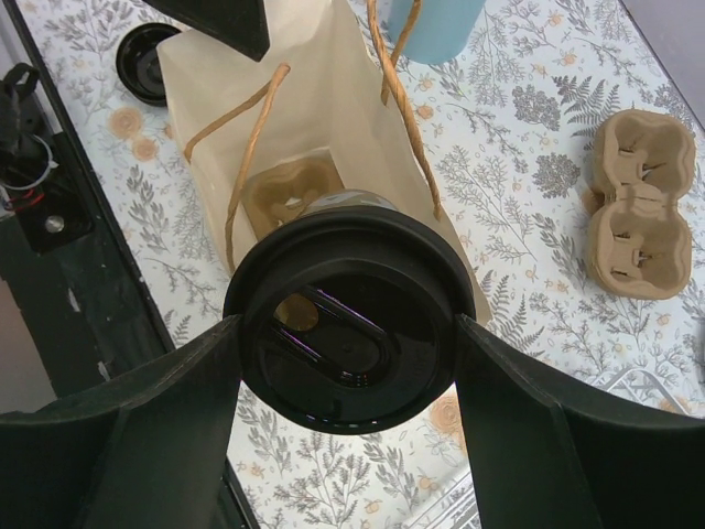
estimated depth of point [109, 285]: 48.1 centimetres
spatial distance point [172, 316] to point [676, 147]: 60.0 centimetres
more distant: point [172, 316] or point [117, 396]: Point [172, 316]
depth to point [594, 390]: 8.2 centimetres
depth of point [99, 162]: 49.9 centimetres
